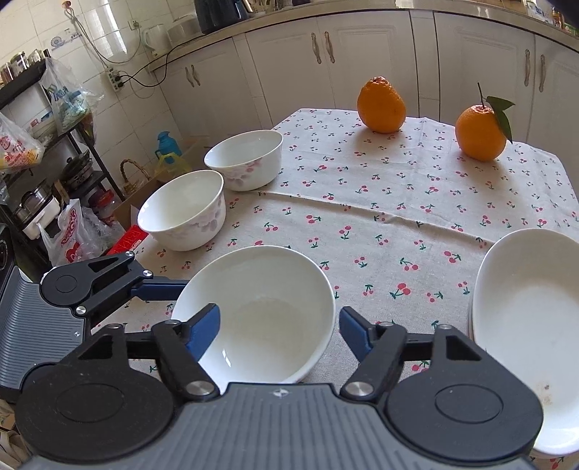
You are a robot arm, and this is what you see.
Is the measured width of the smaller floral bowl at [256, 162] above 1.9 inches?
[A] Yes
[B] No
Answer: [A]
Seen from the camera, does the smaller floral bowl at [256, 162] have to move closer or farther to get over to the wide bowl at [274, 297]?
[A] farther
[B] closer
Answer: [B]
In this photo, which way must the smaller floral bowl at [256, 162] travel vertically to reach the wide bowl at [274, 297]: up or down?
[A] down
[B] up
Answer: [A]
